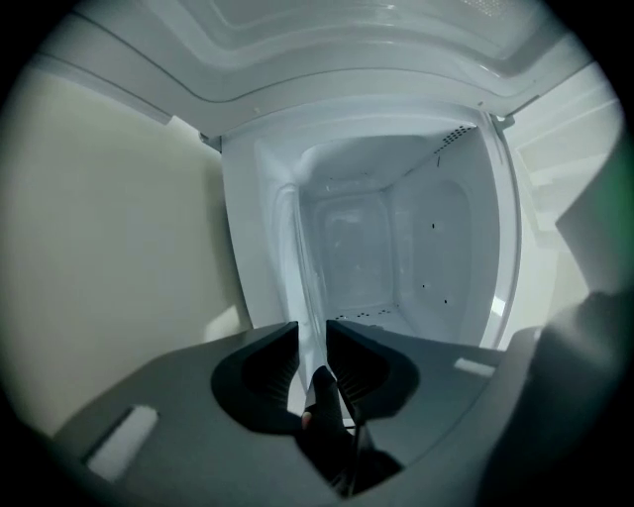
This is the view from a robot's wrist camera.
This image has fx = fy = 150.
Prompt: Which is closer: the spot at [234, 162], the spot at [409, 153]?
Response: the spot at [234, 162]

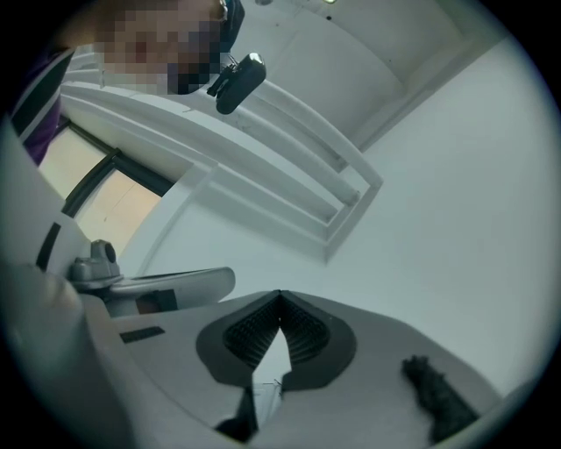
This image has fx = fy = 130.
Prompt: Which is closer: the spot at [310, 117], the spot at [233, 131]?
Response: the spot at [310, 117]

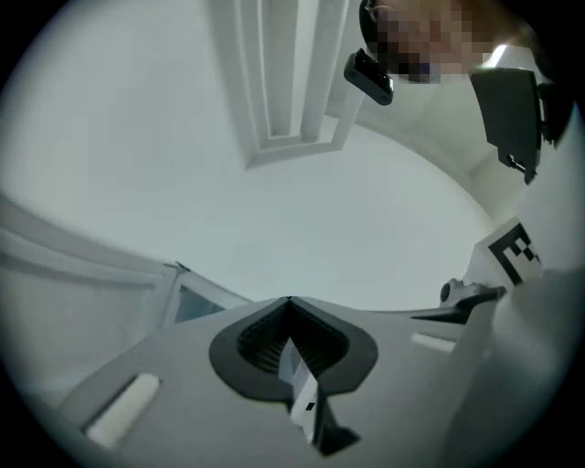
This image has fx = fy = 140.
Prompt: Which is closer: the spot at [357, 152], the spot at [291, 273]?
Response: the spot at [291, 273]

